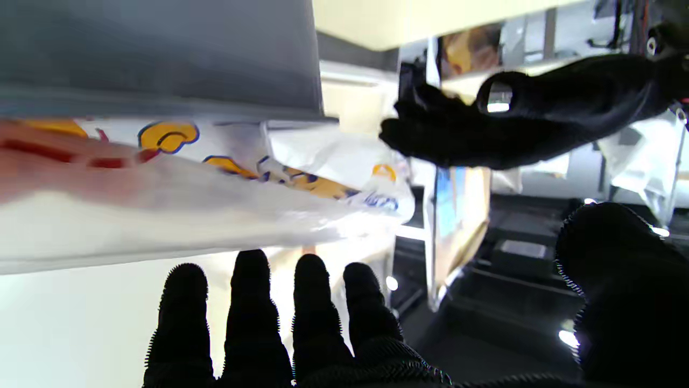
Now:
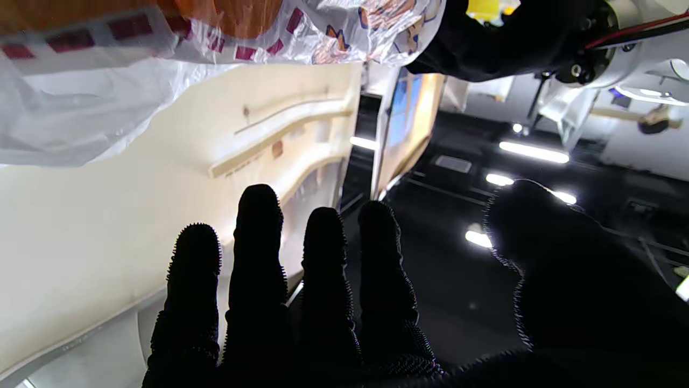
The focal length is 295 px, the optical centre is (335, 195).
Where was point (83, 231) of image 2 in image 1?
[72, 366]
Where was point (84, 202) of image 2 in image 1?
[79, 331]
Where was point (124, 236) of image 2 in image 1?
[120, 369]
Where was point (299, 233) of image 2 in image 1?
hidden
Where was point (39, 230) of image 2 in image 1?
[22, 367]
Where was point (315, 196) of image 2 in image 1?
hidden
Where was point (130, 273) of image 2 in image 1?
out of view
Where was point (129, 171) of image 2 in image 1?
[135, 291]
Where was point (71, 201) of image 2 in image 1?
[65, 330]
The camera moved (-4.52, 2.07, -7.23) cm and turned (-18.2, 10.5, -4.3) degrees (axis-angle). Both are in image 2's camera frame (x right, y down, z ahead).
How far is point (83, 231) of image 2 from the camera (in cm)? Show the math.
In image 1: (72, 366)
Lens distortion: small
Corrected for the turn = (72, 366) rotated by (18.2, -10.5, 4.3) degrees = (-11, 255)
Parallax in x = -11 - 83 = -94 px
Pixels from centre = -11 - 335 = -346 px
Depth = (focal length * move right - pixels from centre * move ahead) / parallax = (295 * (-4.52) - (-346) * (-7.23)) / (-94) = (-1333.4 - 2501.58) / (-94) = -3834.98 / (-94) = 40.8 cm
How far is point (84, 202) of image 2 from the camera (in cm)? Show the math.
In image 1: (79, 331)
Lens distortion: small
Corrected for the turn = (79, 331) rotated by (18.2, -10.5, 4.3) degrees = (-11, 221)
Parallax in x = -11 - 84 = -95 px
Pixels from centre = -11 - 335 = -346 px
Depth = (focal length * move right - pixels from centre * move ahead) / parallax = (295 * (-4.52) - (-346) * (-7.23)) / (-95) = (-1333.4 - 2501.58) / (-95) = -3834.98 / (-95) = 40.4 cm
